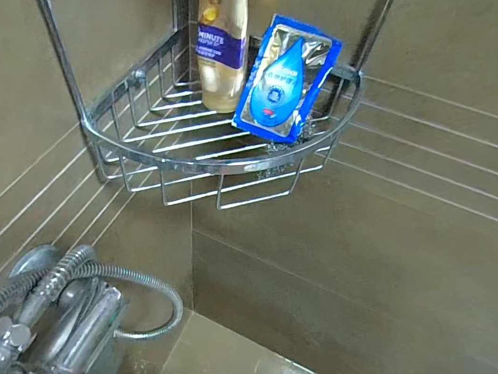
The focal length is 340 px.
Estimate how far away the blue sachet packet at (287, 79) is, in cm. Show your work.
Edges: (311, 25), (264, 139)
Actual size ≈ 12.7 cm
Size in the image = √((311 − 264)² + (139 − 25)²) = 123 px
Depth = focal length × actual size ÷ size in the image = 340 × 12.7 ÷ 123 = 35.1 cm
